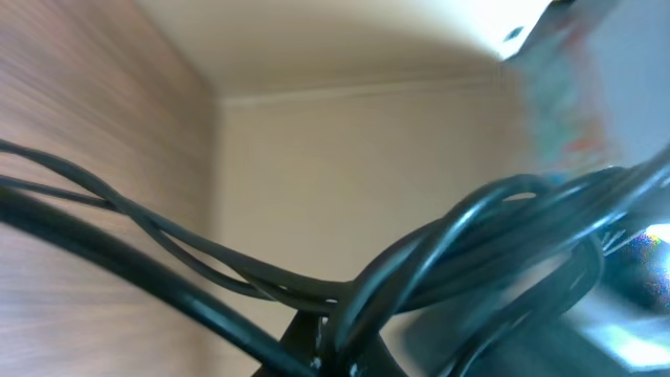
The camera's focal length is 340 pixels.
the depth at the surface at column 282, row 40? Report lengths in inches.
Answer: 27.9 in
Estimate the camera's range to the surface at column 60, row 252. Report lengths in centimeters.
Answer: 41.1 cm
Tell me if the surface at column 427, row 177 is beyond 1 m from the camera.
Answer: No
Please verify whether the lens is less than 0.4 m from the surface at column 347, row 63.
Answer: No
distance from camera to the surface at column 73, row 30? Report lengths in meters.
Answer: 0.461 m
